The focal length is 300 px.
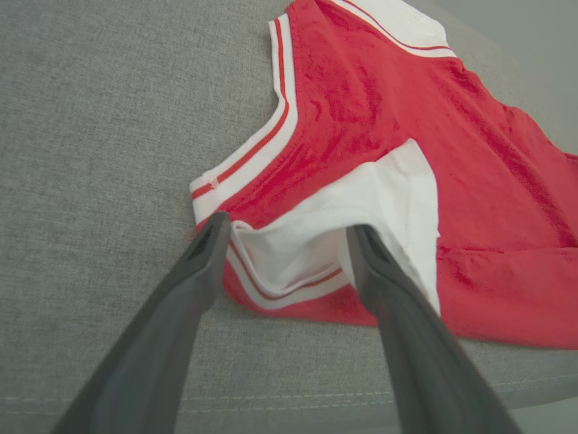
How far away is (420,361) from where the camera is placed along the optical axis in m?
0.062

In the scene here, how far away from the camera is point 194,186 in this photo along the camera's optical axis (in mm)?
143

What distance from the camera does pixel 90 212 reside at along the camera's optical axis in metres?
0.128

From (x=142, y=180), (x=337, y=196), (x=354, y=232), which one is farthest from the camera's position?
(x=142, y=180)

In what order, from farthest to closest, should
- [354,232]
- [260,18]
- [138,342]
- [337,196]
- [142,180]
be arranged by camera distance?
[260,18], [142,180], [337,196], [354,232], [138,342]

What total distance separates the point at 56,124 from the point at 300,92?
0.136 m

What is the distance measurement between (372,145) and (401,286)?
0.442 ft

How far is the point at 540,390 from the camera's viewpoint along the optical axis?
0.249 metres

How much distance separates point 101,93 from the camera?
0.142 metres

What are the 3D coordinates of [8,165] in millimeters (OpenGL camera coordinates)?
(-122, 22, -118)

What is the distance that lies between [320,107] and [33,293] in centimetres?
18.0

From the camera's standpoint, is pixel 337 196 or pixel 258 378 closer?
pixel 337 196

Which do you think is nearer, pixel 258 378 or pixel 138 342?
pixel 138 342

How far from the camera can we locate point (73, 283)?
0.397 feet

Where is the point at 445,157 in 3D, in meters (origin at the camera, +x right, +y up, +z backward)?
(0.125, 0.048, -0.235)

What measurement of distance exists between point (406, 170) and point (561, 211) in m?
0.229

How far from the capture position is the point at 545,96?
1.373ft

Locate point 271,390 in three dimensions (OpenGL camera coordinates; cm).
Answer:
(-0.9, -9.0, -15.3)

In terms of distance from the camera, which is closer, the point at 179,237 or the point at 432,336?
the point at 432,336

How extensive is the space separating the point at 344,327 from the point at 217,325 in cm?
7.3

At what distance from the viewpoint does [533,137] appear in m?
0.301

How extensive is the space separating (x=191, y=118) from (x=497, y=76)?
1.247ft

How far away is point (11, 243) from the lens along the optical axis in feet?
0.373
